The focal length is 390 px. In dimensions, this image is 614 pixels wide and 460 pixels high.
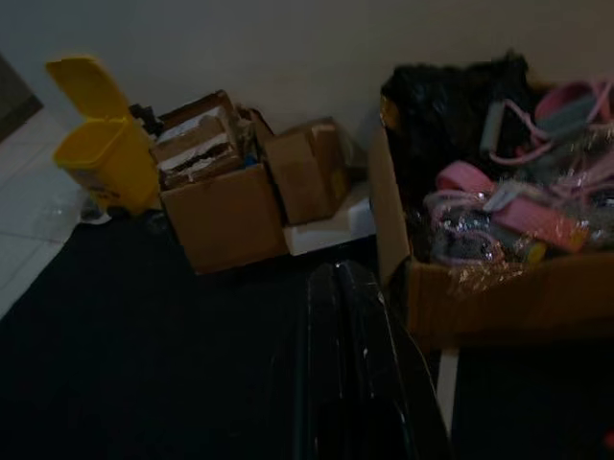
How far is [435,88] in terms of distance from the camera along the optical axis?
73.1 cm

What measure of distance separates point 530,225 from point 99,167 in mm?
1128

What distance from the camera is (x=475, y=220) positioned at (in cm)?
58.7

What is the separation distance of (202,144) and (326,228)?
34.8cm

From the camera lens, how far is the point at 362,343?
0.070 m

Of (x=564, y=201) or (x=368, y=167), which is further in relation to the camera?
(x=368, y=167)

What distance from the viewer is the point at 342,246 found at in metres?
0.996

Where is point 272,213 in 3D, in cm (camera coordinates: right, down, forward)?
(-8.9, -3.8, 92.6)

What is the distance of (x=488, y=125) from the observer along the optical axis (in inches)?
27.59

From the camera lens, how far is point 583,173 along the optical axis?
2.046 feet

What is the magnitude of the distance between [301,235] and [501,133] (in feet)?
1.577

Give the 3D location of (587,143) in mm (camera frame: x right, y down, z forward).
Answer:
(446, -139, 625)

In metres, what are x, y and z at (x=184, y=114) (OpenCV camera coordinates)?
(-0.321, -0.293, 0.992)

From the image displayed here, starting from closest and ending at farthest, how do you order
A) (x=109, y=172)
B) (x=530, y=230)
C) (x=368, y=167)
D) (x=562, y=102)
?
(x=530, y=230) < (x=562, y=102) < (x=368, y=167) < (x=109, y=172)

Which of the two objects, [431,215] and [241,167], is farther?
[241,167]

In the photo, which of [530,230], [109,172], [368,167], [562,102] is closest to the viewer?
[530,230]

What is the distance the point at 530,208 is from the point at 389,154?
0.281 meters

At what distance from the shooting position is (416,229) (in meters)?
0.676

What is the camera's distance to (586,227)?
560 millimetres

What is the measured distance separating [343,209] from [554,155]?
1.467ft

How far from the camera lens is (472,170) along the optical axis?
25.46 inches

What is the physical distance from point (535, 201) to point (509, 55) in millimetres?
376

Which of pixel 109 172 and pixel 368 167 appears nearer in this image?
pixel 368 167
